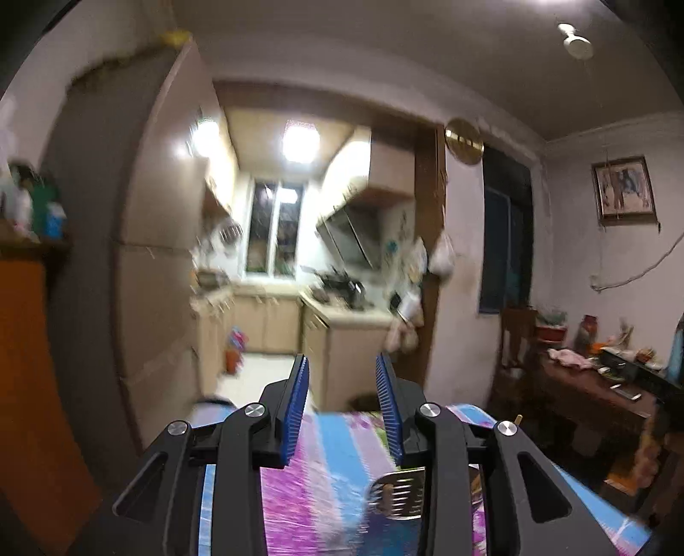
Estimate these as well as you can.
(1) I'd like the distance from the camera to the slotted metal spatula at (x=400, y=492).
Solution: Approx. 238 millimetres
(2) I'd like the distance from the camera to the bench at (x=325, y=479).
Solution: Approx. 377 millimetres
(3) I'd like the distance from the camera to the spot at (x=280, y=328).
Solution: Approx. 2927 millimetres
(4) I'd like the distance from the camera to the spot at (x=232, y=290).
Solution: Approx. 2747 millimetres
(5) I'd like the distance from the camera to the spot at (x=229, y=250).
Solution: Approx. 3119 millimetres
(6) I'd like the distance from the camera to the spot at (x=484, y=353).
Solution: Approx. 1659 millimetres
